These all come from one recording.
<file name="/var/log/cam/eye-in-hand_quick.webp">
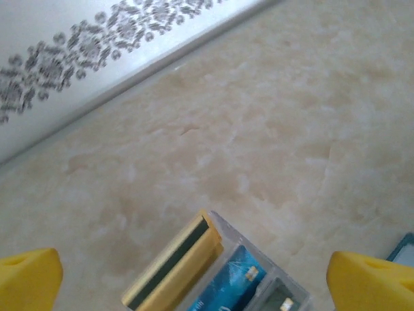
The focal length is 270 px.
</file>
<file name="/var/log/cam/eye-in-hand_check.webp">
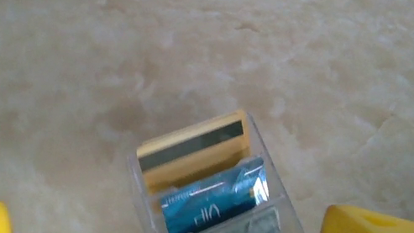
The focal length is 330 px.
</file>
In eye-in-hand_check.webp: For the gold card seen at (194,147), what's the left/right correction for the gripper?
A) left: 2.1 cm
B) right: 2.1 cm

B

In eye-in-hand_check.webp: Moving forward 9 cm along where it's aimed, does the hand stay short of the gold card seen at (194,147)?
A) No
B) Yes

B

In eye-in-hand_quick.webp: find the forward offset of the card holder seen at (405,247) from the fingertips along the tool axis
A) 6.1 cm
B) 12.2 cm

B

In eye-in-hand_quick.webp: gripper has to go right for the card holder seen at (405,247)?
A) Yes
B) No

A

